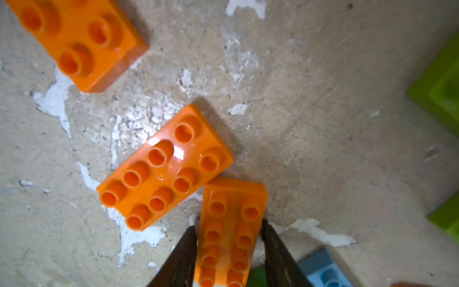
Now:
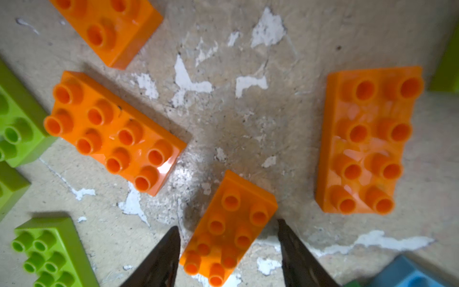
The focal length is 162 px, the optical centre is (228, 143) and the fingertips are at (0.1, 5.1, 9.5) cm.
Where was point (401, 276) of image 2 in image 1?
[319, 266]
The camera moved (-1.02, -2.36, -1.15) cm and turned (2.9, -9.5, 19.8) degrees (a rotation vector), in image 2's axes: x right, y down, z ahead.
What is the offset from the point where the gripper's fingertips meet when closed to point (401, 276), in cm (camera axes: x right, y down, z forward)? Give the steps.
In image 1: (319, 266)
Lens distortion: small
Without the rotation = (319, 266) rotated by (-2.9, 9.5, -19.8) degrees = (410, 248)
Parallax in y = 248 - 276 = -28 px
Pixels from centre = 248 - 143 = 105 px
Depth = (focal length * move down - pixels from centre * move ahead) / parallax = (162 * (-2.36) - 105 * (-1.15)) / (-28) = (-382.32 - (-120.75)) / (-28) = -261.57 / (-28) = 9.3 cm
Right of the camera ~ 10.0 cm
Down from the camera ~ 7.2 cm
Offset = (right, down, depth) - fingertips = (10.0, 7.2, 9.3) - (0.1, 5.1, 9.5) = (9.9, 2.1, -0.2) cm
Between the fingers? no
